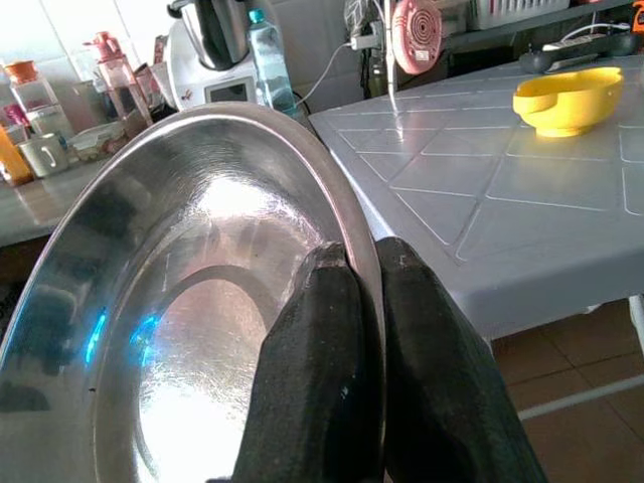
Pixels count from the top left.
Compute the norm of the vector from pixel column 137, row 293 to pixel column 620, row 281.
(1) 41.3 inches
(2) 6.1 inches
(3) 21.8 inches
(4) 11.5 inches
4

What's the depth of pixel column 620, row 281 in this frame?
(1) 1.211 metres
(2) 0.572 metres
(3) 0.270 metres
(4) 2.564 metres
3

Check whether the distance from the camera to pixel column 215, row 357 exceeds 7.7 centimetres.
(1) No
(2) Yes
2

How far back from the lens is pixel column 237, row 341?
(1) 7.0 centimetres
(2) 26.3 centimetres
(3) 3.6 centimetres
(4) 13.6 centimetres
4

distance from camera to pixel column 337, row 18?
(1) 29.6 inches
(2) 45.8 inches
2

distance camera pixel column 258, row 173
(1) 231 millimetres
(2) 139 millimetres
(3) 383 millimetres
2

